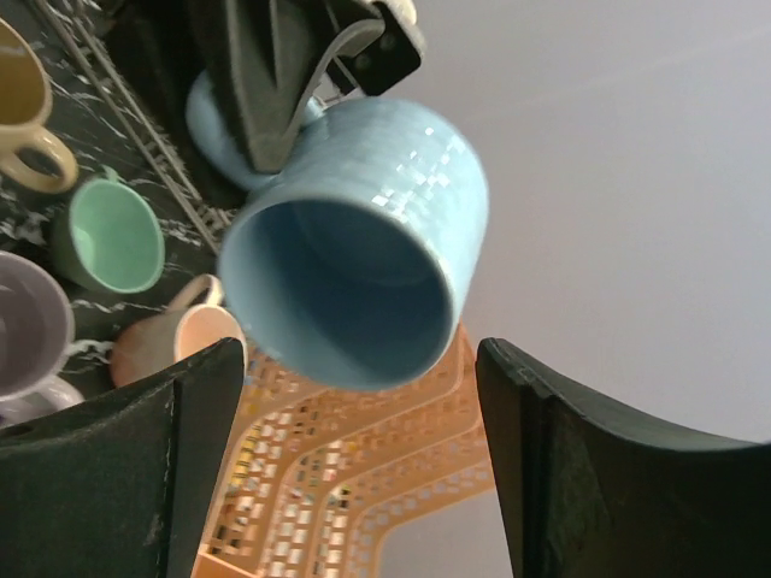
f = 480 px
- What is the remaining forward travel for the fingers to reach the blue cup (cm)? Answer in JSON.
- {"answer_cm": 7.3}
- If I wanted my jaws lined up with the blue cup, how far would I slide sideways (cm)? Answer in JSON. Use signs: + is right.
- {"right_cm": -0.8}
